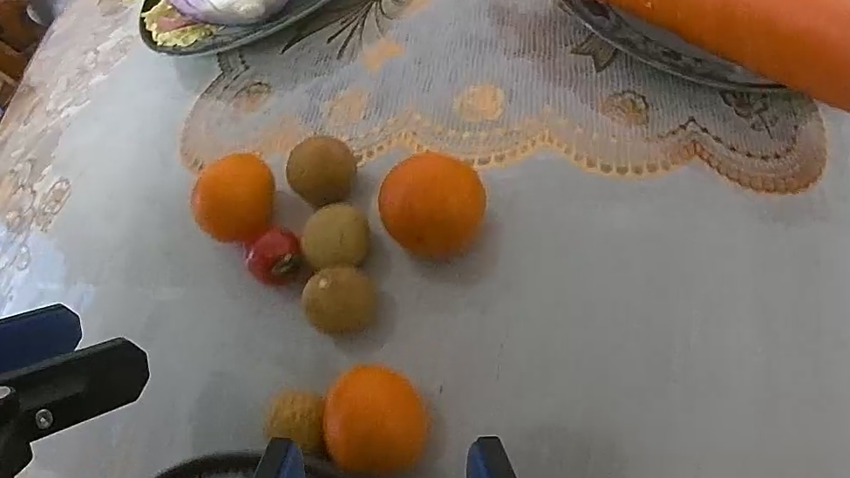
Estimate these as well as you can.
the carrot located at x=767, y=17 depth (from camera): 4.8 in.
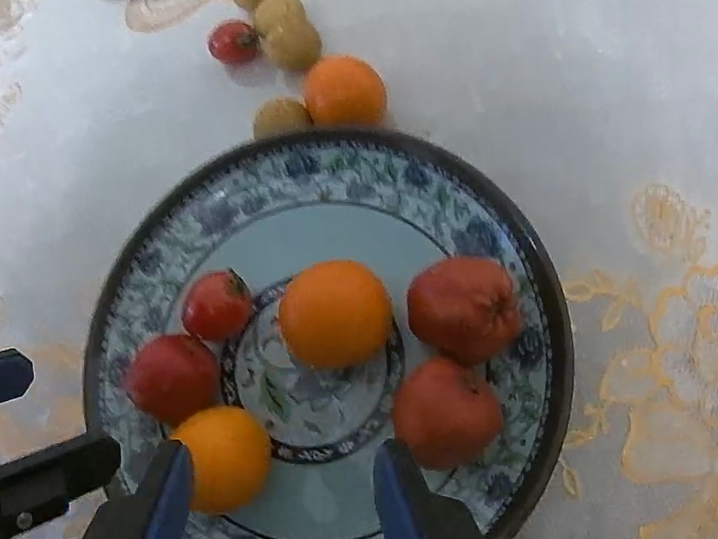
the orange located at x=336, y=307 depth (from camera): 6.2 in.
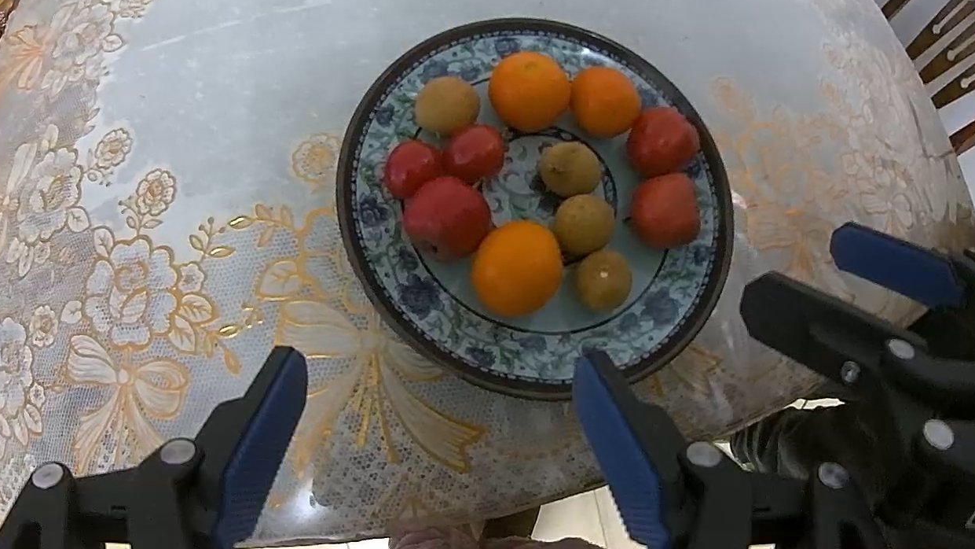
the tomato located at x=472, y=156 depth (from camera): 7.6 in.
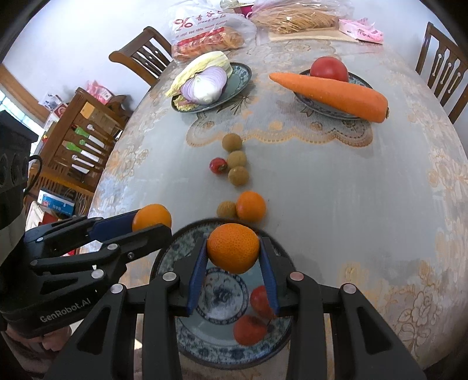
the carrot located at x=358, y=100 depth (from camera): 6.2 in.
